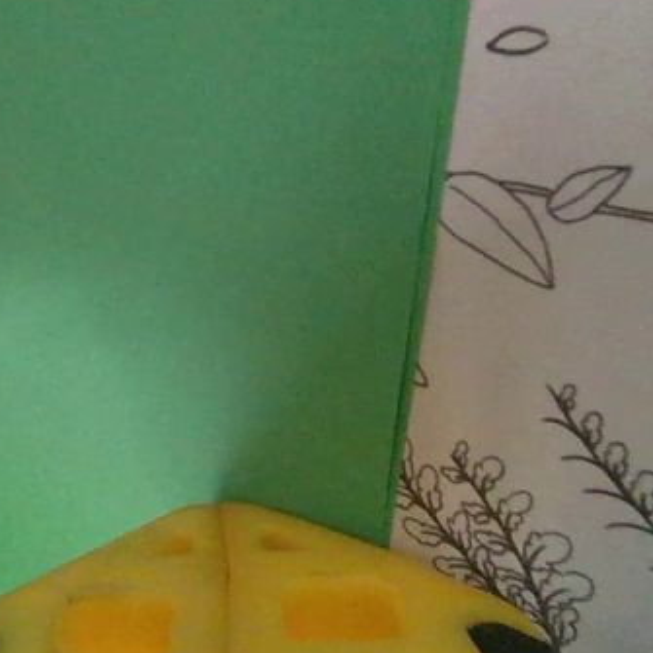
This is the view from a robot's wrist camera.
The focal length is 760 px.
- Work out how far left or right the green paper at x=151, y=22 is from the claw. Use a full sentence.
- The side offset from the fingertips to the green paper works out to 9 mm to the left.
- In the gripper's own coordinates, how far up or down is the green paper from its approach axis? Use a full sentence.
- To bring the jaws onto the green paper vertically in the wrist view, the gripper should travel 60 mm up.
